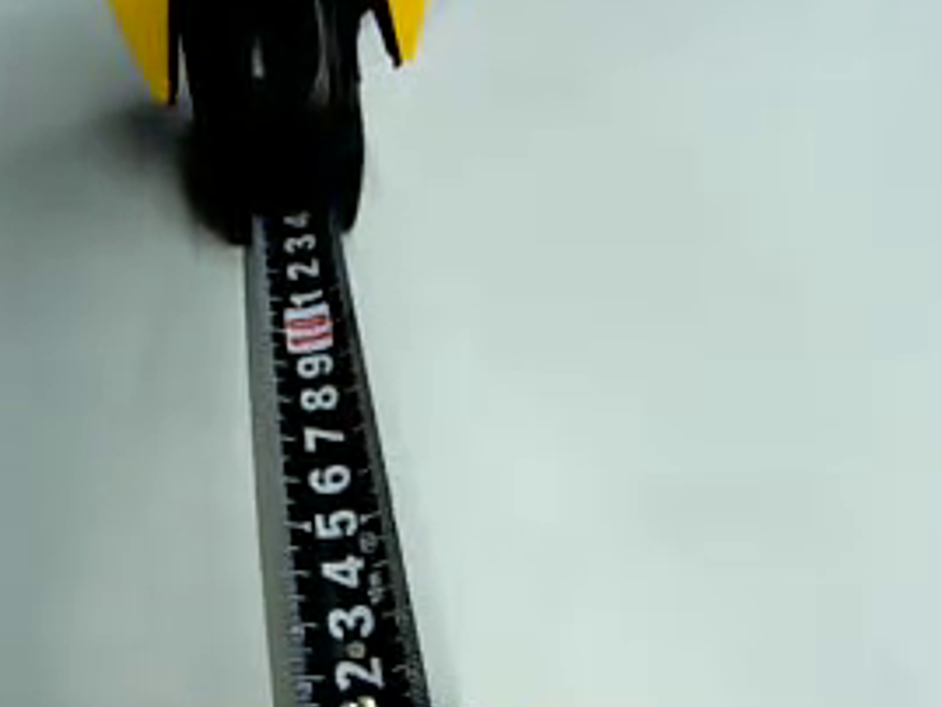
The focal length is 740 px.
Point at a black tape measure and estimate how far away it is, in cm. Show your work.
Pixel: (341, 575)
Opposite edges: (267, 518), (388, 495)
Span in pixels = √((388 − 267)² + (518 − 495)²) = 123 px
True span ≈ 2.4 cm
Distance from the camera = focal length × true span ÷ span in pixels = 740 × 2.4 ÷ 123 = 14.4 cm
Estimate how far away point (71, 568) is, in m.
0.147
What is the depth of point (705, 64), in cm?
26.6
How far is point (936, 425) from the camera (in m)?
0.162
